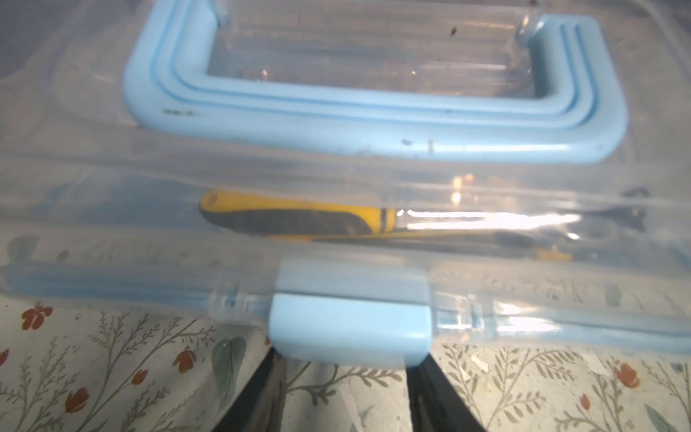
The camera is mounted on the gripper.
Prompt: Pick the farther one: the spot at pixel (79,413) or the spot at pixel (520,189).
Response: spot at pixel (79,413)

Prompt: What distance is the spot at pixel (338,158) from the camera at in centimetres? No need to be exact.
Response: 6

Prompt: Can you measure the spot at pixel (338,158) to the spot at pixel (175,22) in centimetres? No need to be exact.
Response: 6

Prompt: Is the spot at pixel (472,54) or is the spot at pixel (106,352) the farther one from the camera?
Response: spot at pixel (106,352)

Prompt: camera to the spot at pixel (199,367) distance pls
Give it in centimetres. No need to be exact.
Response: 14

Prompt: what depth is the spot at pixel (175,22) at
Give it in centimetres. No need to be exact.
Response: 7

